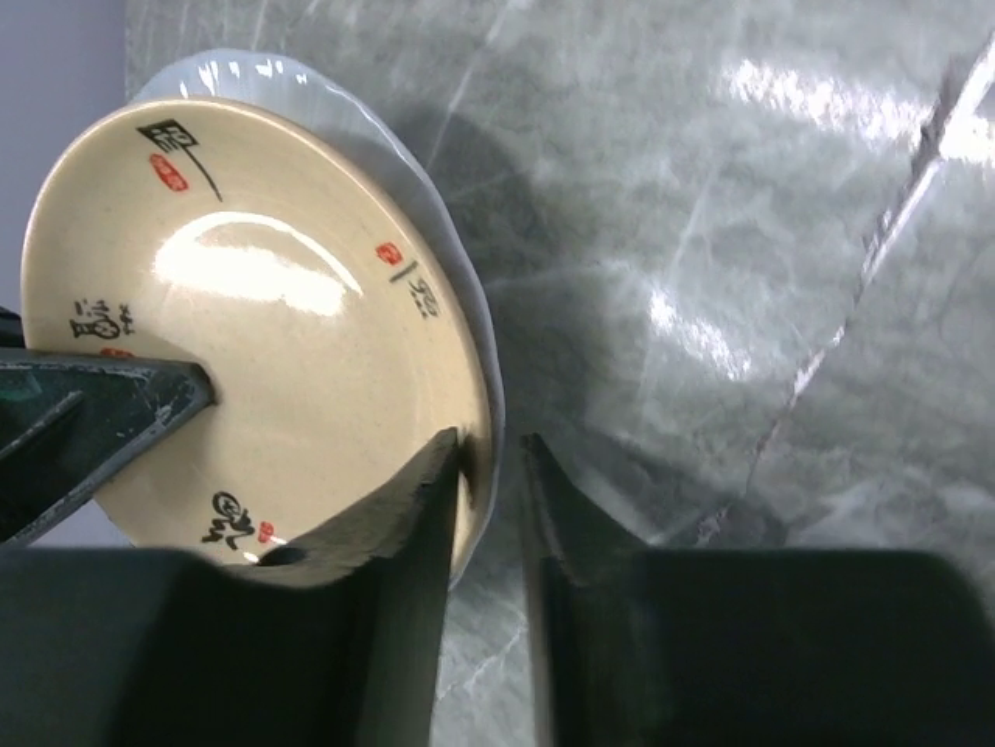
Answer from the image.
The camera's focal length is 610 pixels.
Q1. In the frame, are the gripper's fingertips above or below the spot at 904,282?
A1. below

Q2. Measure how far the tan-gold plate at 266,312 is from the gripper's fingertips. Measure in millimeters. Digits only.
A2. 78

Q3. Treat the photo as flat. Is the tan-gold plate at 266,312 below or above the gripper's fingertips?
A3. above

